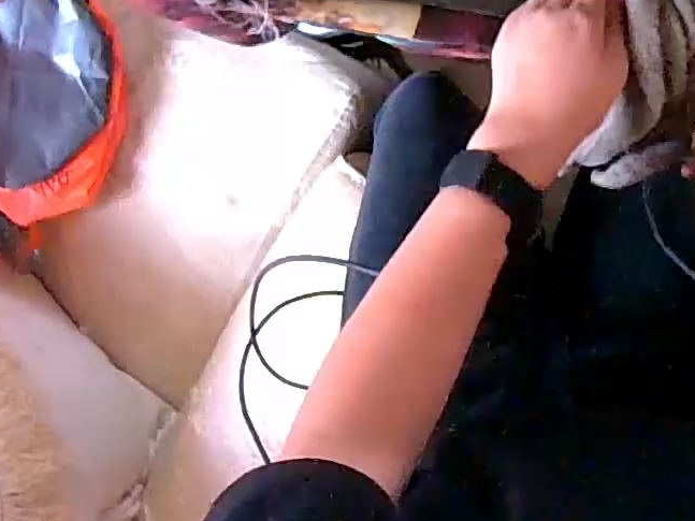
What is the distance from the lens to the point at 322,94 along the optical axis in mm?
783

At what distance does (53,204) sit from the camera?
872mm

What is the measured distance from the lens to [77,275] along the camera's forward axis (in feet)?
3.241

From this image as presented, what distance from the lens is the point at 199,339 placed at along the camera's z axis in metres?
0.898

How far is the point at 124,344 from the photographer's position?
947mm

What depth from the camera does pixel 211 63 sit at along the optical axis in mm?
844

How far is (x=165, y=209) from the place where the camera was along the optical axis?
36.06 inches

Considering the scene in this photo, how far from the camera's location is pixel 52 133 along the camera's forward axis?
0.841m
